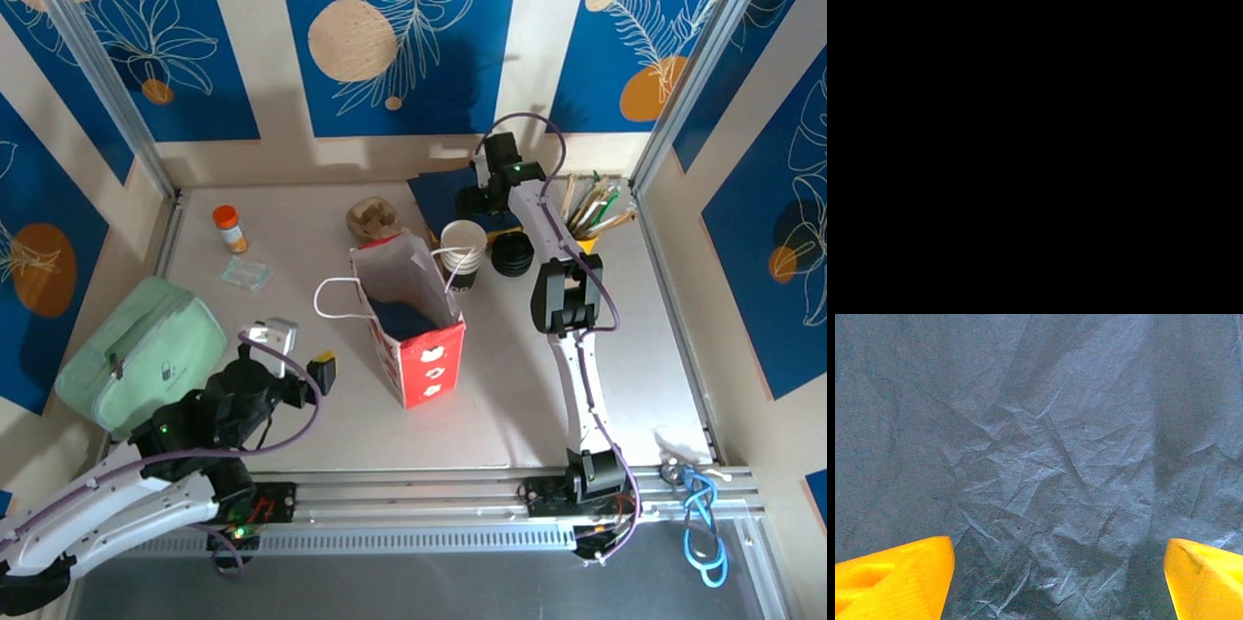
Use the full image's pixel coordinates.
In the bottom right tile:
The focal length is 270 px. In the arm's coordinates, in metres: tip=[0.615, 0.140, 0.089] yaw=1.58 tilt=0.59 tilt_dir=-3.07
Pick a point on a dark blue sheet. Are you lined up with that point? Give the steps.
Dark blue sheet: pixel (1058, 425)
Spot straight below the gripper: (1060, 548)
Offset right in the image: about -0.002 m
Offset up in the image: about 0.045 m
Image right, in the arm's axes = (cos(yaw), sin(yaw)) = (cos(1.58), sin(1.58)) = (-0.009, 1.000)
Image up, in the arm's axes = (-sin(yaw), cos(yaw)) = (-1.000, -0.009)
Move = offset right * image right + offset up * image up = -0.002 * (-0.009, 1.000) + 0.045 * (-1.000, -0.009) = (-0.045, -0.002) m
New position = tip + move = (0.615, 0.140) + (-0.045, -0.002) = (0.570, 0.138) m
Length of the move = sqrt((-0.045)^2 + (-0.002)^2) = 0.045 m
Lined up (within 0.02 m)? 0.045 >= 0.02, so no
